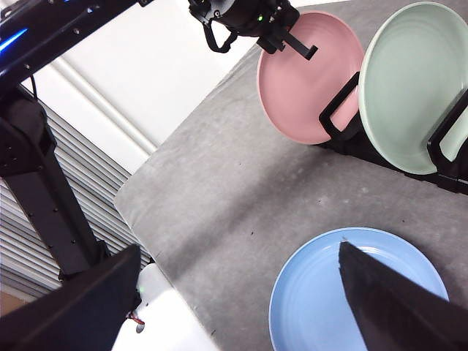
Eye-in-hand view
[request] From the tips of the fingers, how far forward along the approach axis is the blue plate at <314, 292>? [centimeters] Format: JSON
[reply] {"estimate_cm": 23}
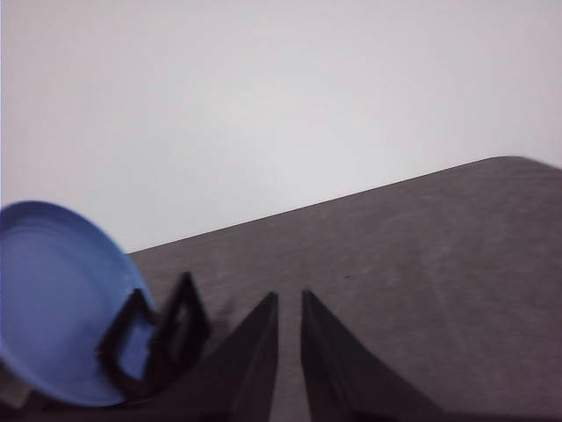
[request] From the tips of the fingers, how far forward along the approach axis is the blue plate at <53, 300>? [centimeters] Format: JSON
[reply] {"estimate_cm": 20}
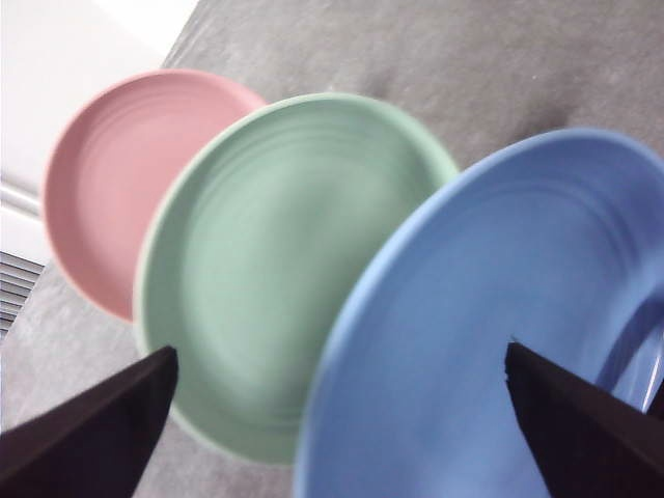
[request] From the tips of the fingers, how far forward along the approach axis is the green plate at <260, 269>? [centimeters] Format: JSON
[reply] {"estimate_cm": 12}
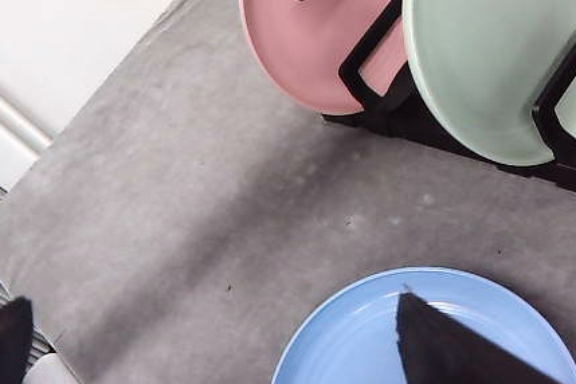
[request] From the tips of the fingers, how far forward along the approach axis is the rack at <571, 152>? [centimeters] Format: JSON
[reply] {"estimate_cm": 28}
